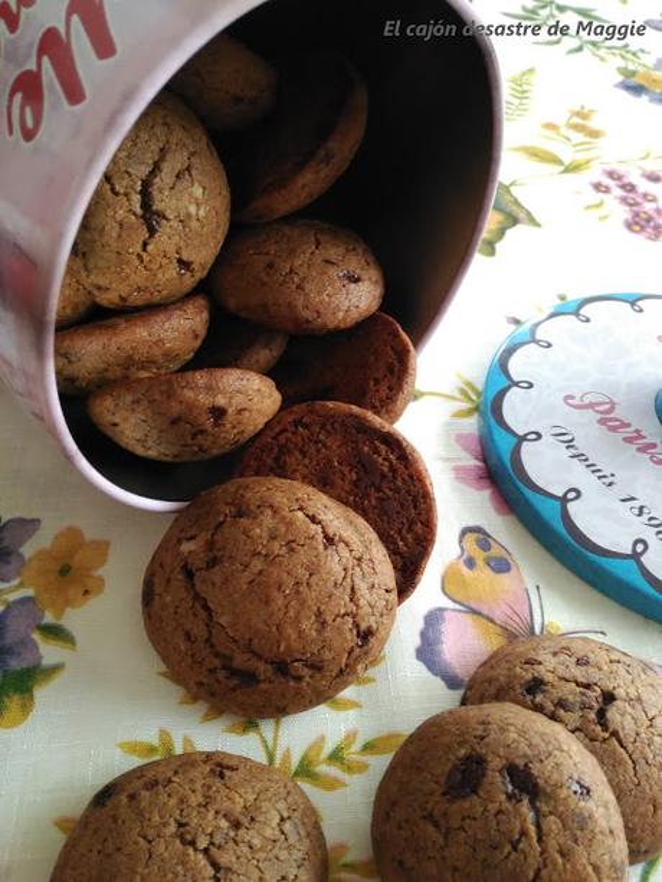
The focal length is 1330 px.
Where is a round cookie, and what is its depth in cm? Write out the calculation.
Location: (266, 596)
Opposite edges: (143, 607), (393, 587)
Apparent size = sqrt((393 - 143)^2 + (607 - 587)^2) = 251 px
Real size: about 5.4 cm
Depth = focal length * real size / apparent size = 1330 * 5.4 / 251 = 28.6 cm
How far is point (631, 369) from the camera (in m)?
0.371
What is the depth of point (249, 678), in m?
0.283
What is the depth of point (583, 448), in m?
0.347
